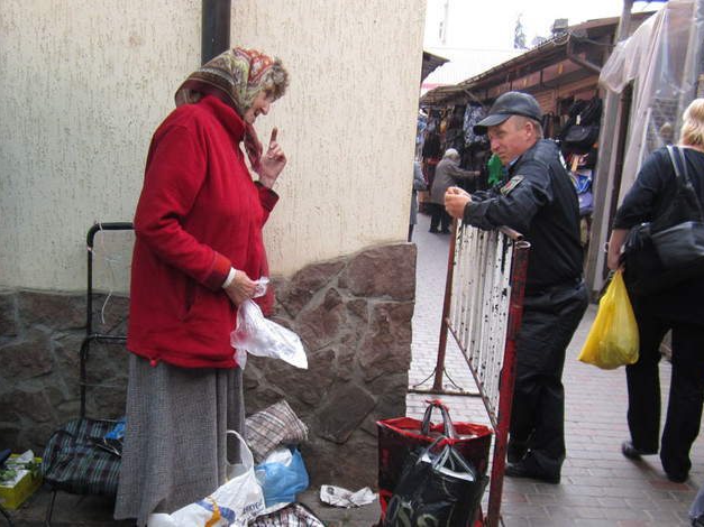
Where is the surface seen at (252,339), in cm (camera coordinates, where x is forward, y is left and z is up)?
(254, 40, -30)

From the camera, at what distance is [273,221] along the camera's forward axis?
3221 mm

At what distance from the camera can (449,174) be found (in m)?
12.6

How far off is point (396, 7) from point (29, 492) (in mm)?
3023

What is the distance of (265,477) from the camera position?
3001 mm

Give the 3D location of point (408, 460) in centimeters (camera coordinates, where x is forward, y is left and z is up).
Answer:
(268, -23, -82)

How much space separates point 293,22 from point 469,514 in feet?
7.61

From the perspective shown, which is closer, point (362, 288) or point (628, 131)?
point (362, 288)

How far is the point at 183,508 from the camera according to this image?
2.48 metres

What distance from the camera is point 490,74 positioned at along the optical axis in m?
12.9

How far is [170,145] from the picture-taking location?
2.19 meters

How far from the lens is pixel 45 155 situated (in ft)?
10.2

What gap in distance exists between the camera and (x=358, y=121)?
316 centimetres

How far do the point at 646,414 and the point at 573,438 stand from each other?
0.59 meters

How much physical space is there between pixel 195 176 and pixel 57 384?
1.79 meters

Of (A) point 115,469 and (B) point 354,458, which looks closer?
(A) point 115,469

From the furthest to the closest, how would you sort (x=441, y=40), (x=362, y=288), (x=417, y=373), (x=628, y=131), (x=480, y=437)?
(x=441, y=40) → (x=628, y=131) → (x=417, y=373) → (x=362, y=288) → (x=480, y=437)

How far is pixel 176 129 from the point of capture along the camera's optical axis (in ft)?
7.22

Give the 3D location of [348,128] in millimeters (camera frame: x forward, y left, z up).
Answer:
(3166, 19, 670)

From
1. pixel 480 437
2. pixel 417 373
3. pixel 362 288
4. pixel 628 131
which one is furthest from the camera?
pixel 628 131

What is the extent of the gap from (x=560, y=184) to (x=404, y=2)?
1.20 m

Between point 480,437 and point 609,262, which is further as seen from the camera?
point 609,262

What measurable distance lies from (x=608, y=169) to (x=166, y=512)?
6831 millimetres
